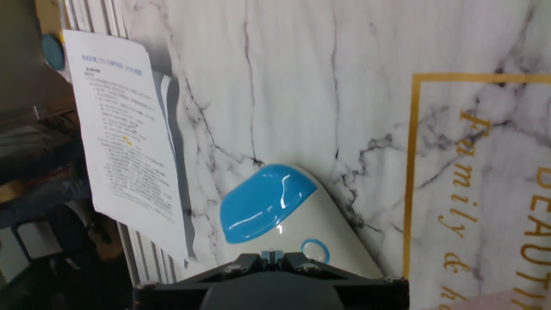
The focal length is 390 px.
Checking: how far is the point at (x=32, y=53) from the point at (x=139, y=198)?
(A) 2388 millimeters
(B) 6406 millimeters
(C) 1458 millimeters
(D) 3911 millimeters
(C)
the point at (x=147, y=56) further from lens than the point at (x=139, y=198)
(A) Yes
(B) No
(B)
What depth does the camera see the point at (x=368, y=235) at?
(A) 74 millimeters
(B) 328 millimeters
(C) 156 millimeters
(B)
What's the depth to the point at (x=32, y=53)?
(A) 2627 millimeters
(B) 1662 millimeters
(B)
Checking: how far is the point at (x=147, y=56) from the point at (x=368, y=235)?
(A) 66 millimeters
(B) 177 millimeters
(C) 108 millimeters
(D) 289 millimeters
(D)
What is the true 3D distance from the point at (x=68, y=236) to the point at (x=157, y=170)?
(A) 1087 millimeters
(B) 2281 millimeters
(B)
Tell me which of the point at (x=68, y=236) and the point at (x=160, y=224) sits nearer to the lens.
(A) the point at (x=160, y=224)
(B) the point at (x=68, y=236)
(A)
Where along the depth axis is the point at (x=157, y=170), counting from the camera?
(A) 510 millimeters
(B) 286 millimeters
(A)
